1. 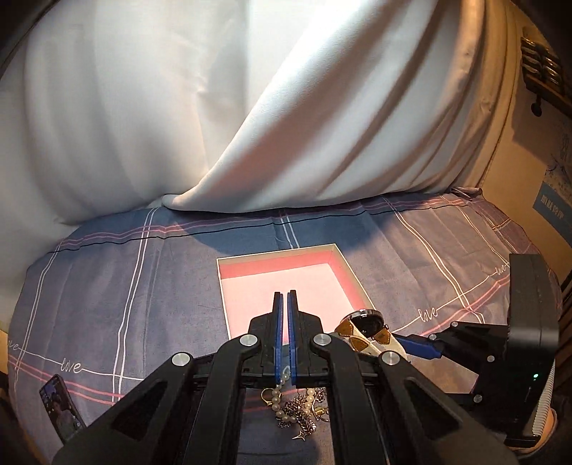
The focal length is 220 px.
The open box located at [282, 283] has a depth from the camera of 359 millimeters.
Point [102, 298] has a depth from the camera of 279 millimeters.
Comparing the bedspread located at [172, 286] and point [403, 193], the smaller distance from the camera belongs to the bedspread located at [172, 286].
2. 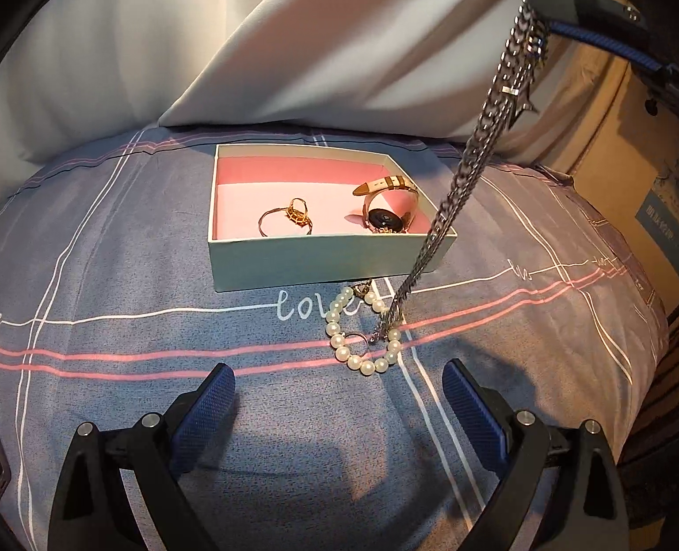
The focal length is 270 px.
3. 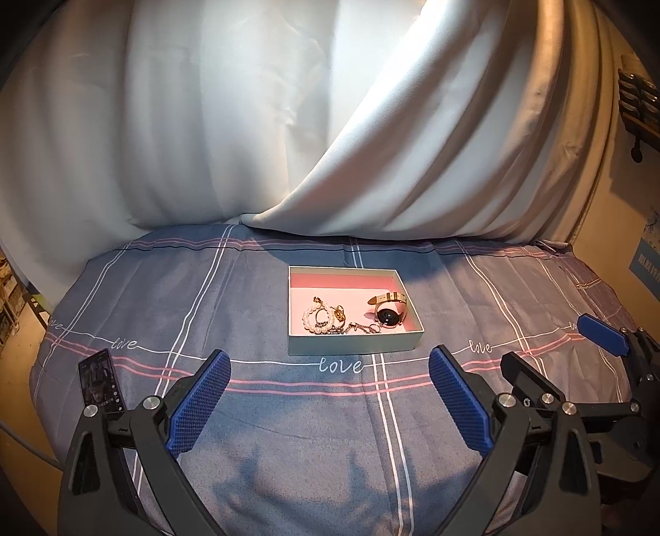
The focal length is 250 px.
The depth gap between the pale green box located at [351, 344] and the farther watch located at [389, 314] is 79 millimeters.
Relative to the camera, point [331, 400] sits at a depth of 302 millimeters.
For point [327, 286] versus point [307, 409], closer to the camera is point [307, 409].
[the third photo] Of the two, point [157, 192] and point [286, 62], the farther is point [157, 192].
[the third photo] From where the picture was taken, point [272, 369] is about 328 millimeters away.
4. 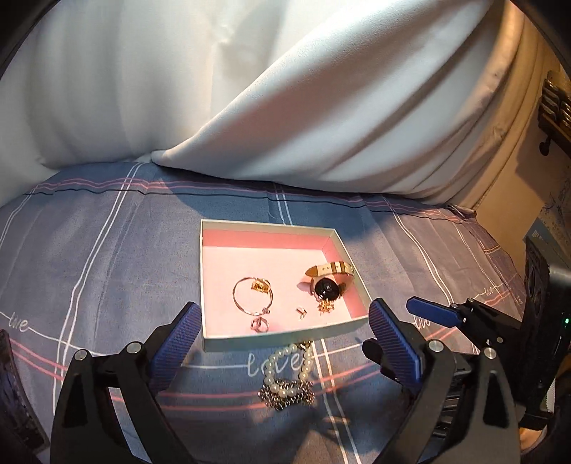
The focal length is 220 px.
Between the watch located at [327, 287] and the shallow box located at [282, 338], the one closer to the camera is the shallow box.
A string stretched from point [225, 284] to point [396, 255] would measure 327 millimeters.
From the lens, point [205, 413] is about 147 millimeters away.
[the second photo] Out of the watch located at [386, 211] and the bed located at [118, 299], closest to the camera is the bed.
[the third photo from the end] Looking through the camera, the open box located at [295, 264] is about 186 millimeters away.
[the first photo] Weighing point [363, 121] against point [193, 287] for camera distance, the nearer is point [363, 121].
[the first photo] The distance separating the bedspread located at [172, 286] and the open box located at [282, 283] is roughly 188 millimeters.
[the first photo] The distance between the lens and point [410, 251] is 429 millimeters.
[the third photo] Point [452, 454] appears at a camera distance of 233 millimeters.
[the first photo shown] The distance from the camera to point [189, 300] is 312 millimeters.
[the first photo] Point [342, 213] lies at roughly 502 millimeters from the camera.
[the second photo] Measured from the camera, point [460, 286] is 245 millimeters away.
